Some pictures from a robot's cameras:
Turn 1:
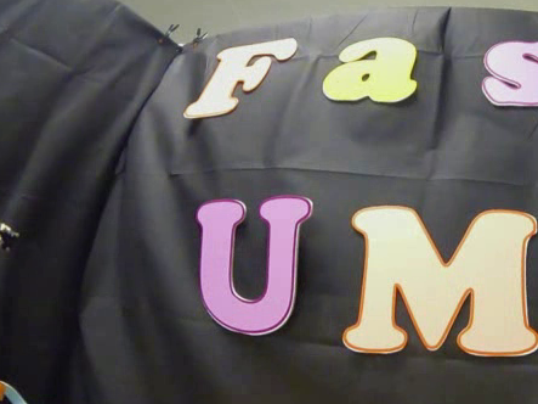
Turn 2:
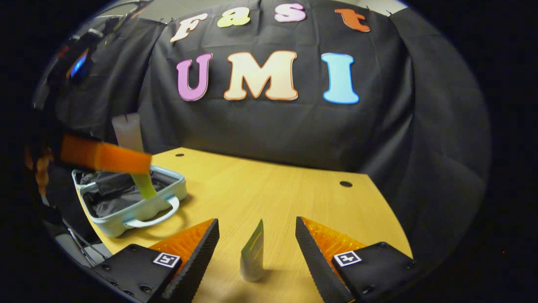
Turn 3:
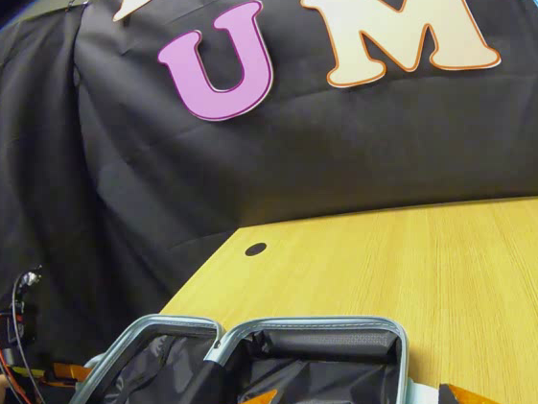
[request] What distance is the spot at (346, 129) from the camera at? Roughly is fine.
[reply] Approx. 62 centimeters
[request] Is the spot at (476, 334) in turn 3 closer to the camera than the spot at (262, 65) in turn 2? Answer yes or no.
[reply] Yes
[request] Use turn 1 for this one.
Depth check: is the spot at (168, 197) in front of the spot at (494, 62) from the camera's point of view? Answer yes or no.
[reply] No
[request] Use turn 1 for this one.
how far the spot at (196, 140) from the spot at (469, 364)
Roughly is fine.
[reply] Approx. 88 centimeters
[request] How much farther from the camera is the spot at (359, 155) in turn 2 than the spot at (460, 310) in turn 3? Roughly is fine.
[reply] 38 centimeters
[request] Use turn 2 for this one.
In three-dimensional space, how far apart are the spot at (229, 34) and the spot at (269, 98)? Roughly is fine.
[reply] Approx. 54 centimeters
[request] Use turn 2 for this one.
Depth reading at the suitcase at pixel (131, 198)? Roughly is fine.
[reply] Approx. 30 centimeters
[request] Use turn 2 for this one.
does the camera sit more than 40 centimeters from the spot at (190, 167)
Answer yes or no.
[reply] Yes
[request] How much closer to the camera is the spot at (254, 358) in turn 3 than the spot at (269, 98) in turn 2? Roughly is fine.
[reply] 34 centimeters
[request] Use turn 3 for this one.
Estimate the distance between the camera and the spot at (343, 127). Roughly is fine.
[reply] Approx. 62 centimeters
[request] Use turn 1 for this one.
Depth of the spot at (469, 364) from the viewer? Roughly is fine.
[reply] Approx. 56 centimeters
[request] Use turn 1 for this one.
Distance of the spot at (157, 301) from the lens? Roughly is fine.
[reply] Approx. 90 centimeters
